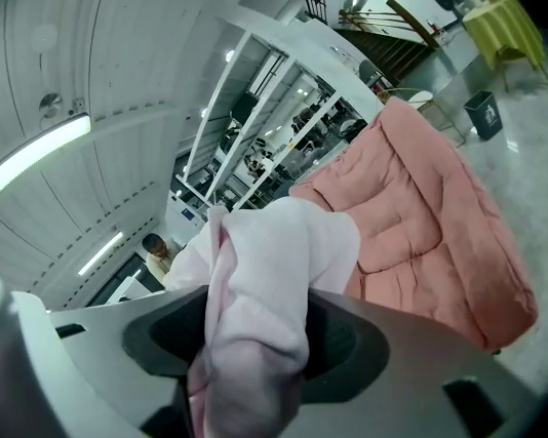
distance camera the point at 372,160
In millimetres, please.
The point at 372,160 sits about 516 mm away.
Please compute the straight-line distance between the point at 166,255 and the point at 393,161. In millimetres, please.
About 1781 mm, straight-line.
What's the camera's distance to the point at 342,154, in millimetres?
614 mm.
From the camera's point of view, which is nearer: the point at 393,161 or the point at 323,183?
The closer one is the point at 393,161.
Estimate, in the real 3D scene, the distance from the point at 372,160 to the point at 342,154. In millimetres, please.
I'd say 136 mm.
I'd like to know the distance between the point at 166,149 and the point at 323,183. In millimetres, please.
roughly 2903 mm
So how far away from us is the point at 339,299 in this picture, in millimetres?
Close to 70 mm.
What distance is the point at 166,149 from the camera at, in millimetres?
About 2265 mm.
